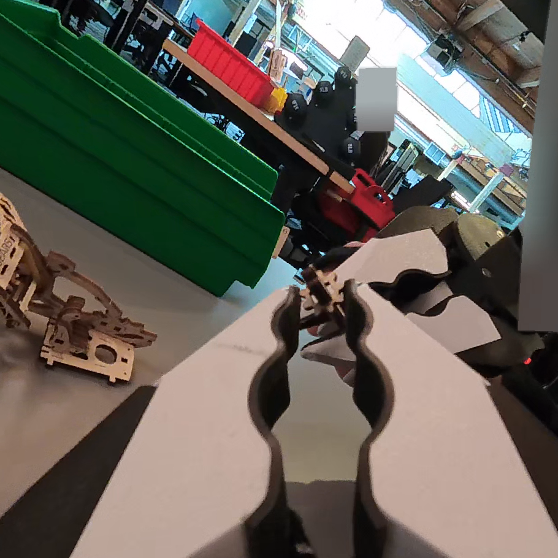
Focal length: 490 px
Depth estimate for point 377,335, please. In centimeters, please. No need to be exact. 11 cm.
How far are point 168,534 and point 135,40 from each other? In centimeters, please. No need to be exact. 594 cm.
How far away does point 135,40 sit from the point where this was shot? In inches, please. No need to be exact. 211 in.
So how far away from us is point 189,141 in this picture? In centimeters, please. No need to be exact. 61 cm.
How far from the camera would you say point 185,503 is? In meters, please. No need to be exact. 0.07 m.
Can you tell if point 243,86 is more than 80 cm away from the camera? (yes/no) Yes.
